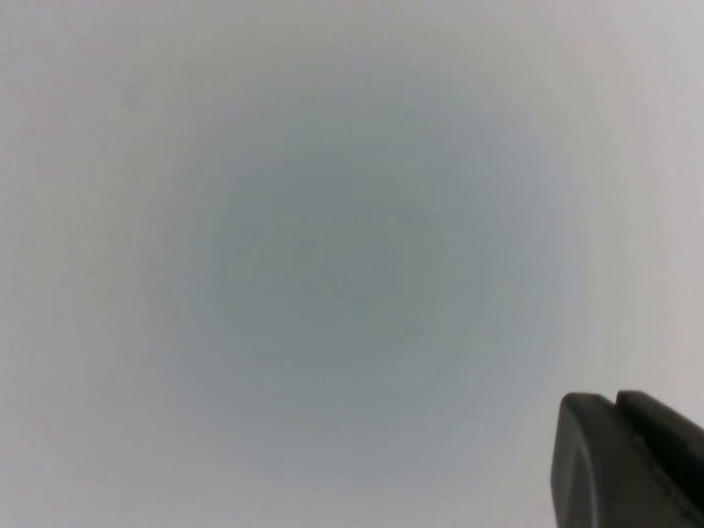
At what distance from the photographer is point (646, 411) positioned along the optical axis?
0.330 feet

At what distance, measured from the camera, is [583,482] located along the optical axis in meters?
0.094

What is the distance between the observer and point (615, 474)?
8.2 cm

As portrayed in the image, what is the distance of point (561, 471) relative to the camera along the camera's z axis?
4.34 inches

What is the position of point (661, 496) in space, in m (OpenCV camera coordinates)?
(0.036, 0.026, 0.077)

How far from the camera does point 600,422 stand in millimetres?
96

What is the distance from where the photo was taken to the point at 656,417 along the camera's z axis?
99 millimetres

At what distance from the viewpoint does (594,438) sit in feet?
0.302

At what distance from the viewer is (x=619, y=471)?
83mm

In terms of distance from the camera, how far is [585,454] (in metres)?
0.092
